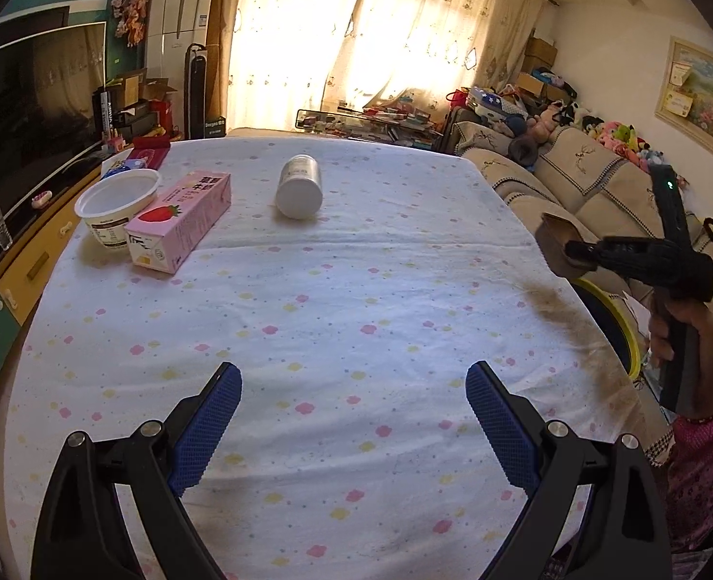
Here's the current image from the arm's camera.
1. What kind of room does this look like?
A cluttered living room
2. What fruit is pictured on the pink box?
A red strawberry
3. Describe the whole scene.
A table draped in a pale cloth holds a white tub, a pink carton and a white bottle near its far end, with two black gripper fingers in the foreground. On the right, a person's hand holds a black handheld device beside a sofa piled with stuffed toys and other things. A large screen stands on the left, and bright light comes through curtains at the back.
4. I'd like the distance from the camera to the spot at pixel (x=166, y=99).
154.4 centimetres
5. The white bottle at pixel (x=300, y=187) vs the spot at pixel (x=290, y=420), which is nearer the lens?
The spot at pixel (x=290, y=420)
